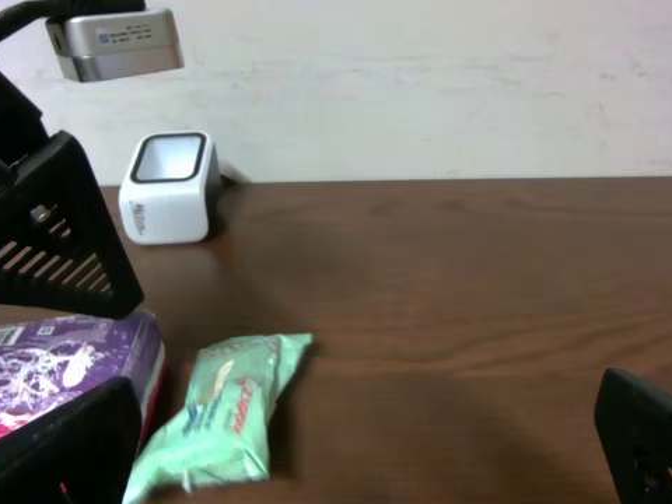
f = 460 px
Of the pale teal soft pouch and the white rounded barcode scanner, which would the gripper's fingertips have to travel a shorter distance to reach?
Answer:
The pale teal soft pouch.
Tell me: right or left, which direction moves the gripper away from the purple packet?
Answer:
Right.
would the purple packet travel farther from the camera or closer to it on its way to the white rounded barcode scanner?
Answer:
Farther.
Direction in the image for moving the white rounded barcode scanner to the purple packet? Answer up or down.
Answer:
Down.
